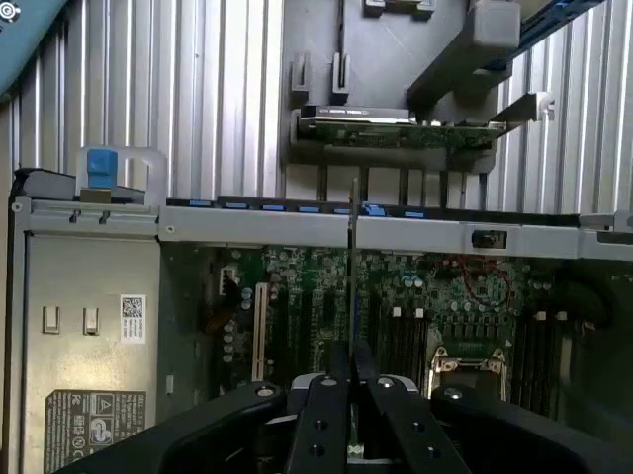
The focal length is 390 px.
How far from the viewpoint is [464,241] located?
20.8 centimetres

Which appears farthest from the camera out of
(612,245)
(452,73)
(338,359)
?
(452,73)

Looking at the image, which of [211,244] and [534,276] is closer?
[211,244]

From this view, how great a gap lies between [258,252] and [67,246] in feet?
0.568

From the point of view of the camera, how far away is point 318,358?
35.7 centimetres

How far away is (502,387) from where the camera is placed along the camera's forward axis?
369 mm

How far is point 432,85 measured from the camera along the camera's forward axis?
319 mm

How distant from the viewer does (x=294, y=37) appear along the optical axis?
1.172ft

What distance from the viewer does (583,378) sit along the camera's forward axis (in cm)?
35.1

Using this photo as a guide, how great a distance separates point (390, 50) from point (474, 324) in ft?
0.885

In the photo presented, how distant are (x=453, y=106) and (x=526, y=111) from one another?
112 mm

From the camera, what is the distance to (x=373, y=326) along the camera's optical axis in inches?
14.08

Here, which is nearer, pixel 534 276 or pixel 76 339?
pixel 76 339

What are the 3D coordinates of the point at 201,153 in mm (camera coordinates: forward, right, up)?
(359, -106, 81)

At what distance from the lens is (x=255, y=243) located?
19.9 cm

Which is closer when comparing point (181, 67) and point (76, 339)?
point (76, 339)

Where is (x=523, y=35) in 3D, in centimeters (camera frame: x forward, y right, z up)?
(28.3, 15.3, 15.2)

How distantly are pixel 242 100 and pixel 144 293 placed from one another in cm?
22.6

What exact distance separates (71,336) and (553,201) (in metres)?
0.421

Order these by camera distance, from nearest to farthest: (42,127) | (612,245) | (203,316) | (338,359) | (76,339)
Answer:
1. (338,359)
2. (76,339)
3. (612,245)
4. (203,316)
5. (42,127)

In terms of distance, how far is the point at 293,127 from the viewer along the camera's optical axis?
0.324 metres

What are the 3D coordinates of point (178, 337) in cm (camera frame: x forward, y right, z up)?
(24.4, -8.6, -6.0)

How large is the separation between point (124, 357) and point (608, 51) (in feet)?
1.654
